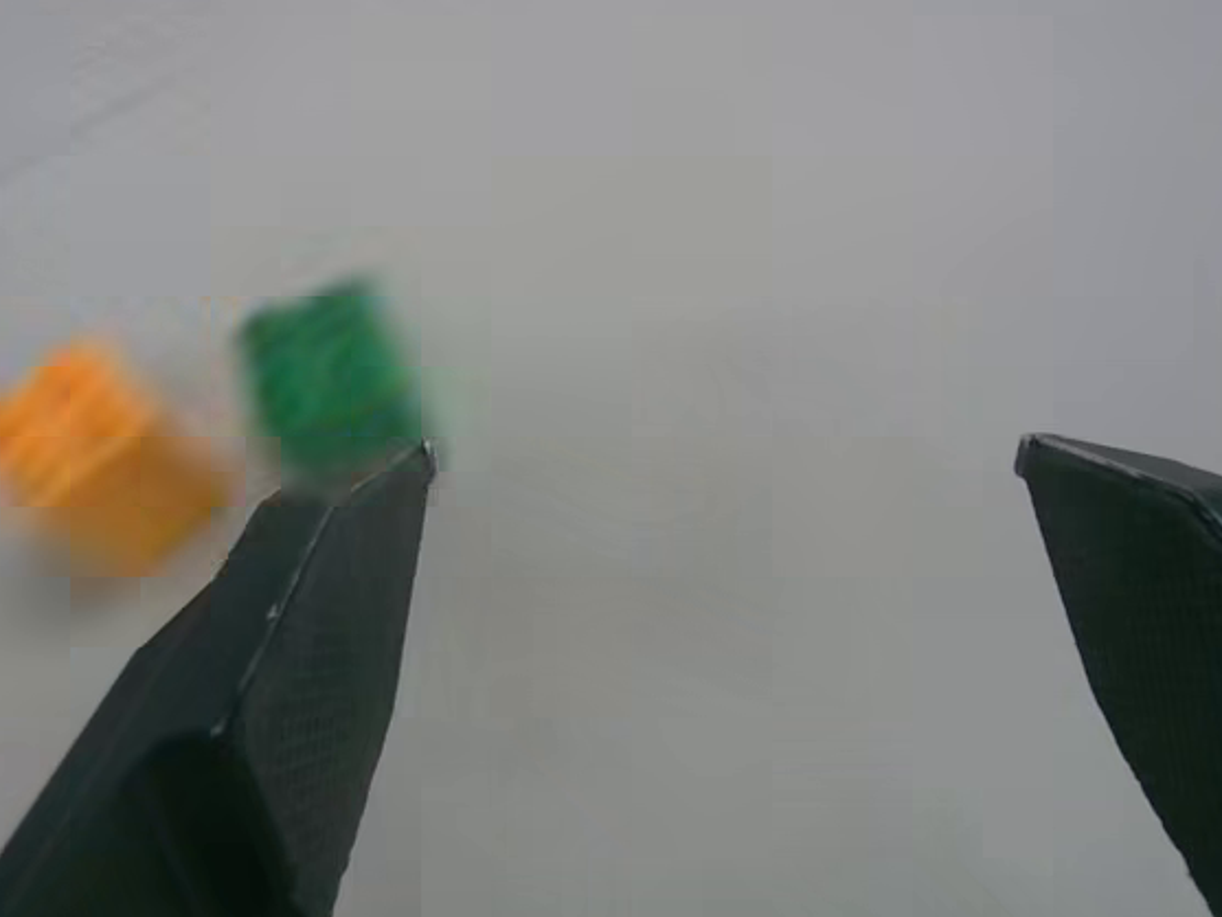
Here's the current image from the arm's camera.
If one person said the green cube at column 336, row 402 is left of the orange-yellow cube at column 84, row 450 and another said the orange-yellow cube at column 84, row 450 is left of the green cube at column 336, row 402, which claim would be right, the first claim or the second claim? Answer: the second claim
If the robot finishes with the orange-yellow cube at column 84, row 450 and moves on to the green cube at column 336, row 402, is its sideways motion in the image to the right or left? Answer: right
